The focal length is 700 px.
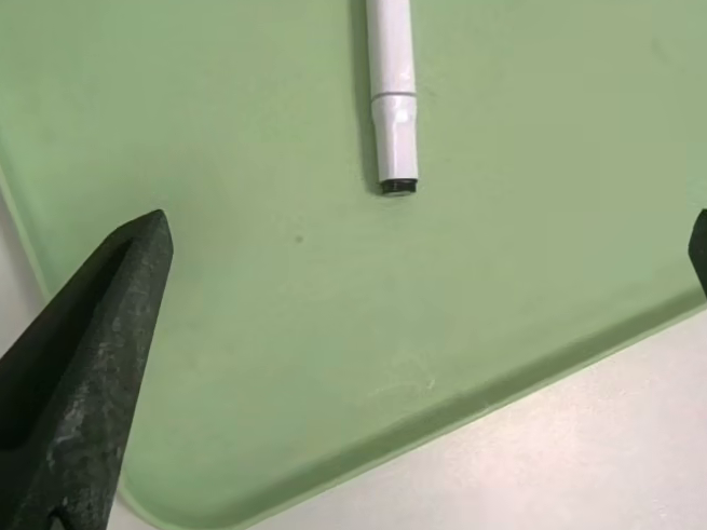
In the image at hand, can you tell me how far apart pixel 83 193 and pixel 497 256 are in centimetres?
15.9

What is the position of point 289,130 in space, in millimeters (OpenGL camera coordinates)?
(-24, 51, -264)

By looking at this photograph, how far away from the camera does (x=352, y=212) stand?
0.27 metres

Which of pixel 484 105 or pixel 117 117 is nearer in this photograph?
pixel 117 117

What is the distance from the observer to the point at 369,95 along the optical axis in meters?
0.27

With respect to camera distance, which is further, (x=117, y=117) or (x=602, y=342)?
(x=602, y=342)

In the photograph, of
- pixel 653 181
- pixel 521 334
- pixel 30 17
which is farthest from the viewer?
pixel 653 181

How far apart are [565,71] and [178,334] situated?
0.19 m

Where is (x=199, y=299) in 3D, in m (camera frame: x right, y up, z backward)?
(-0.055, -0.012, -0.252)

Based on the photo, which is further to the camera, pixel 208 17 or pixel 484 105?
pixel 484 105

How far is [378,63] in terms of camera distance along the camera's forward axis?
0.876 ft

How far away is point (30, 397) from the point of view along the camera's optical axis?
82mm

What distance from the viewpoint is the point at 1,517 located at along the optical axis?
0.218 ft

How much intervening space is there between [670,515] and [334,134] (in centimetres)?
21.9

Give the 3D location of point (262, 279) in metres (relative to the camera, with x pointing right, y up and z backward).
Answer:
(-0.033, -0.005, -0.259)

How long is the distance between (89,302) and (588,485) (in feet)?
0.83

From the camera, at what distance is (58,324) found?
3.62 inches

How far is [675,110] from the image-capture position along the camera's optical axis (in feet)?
1.02

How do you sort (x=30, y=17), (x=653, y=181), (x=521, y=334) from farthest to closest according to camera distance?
1. (x=653, y=181)
2. (x=521, y=334)
3. (x=30, y=17)

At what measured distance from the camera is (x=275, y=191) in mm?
262

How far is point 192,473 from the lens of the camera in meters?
0.25

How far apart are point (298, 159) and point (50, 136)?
8.7cm
